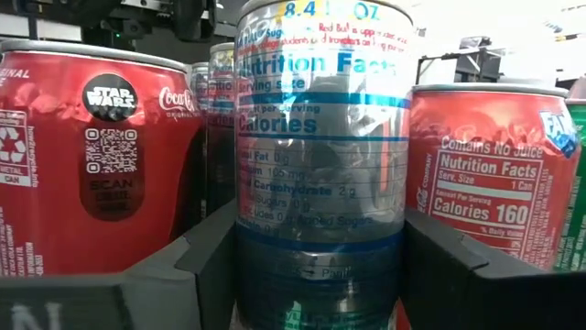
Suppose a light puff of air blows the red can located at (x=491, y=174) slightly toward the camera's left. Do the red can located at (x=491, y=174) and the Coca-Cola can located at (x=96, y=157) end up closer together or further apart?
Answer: Closer together.
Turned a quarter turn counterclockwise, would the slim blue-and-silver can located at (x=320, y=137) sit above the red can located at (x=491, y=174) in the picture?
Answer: No.
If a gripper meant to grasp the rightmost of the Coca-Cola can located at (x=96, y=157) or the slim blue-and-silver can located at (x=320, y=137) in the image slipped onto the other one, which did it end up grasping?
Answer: The Coca-Cola can.
